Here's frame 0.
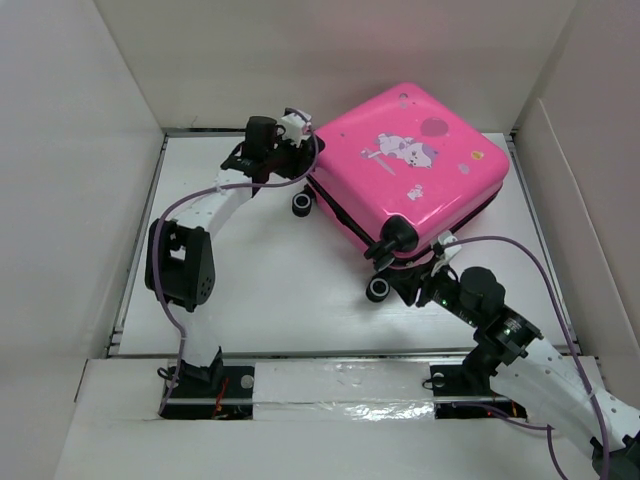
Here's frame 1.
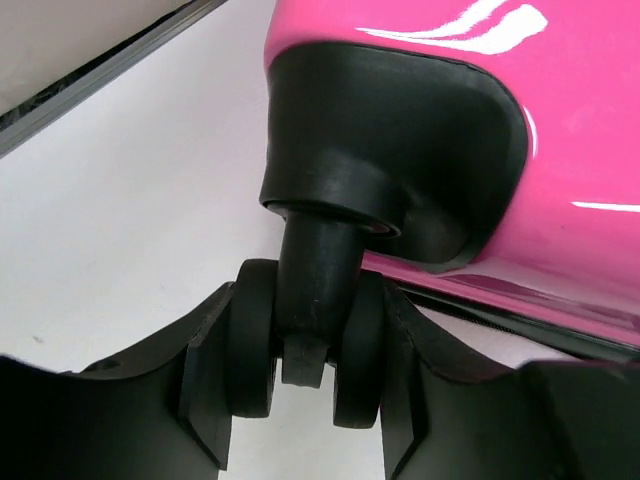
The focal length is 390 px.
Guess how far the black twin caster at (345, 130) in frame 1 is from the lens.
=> Approx. 10.4 cm.
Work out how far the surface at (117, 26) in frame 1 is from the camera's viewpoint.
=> Approx. 33.8 cm.
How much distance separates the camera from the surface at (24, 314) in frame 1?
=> Approx. 31.7 cm.
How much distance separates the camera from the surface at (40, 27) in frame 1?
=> Approx. 29.8 cm.
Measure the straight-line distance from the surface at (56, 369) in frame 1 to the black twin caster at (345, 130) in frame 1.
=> Approx. 32.8 cm.
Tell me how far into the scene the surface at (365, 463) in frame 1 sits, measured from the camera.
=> Approx. 29.4 cm.
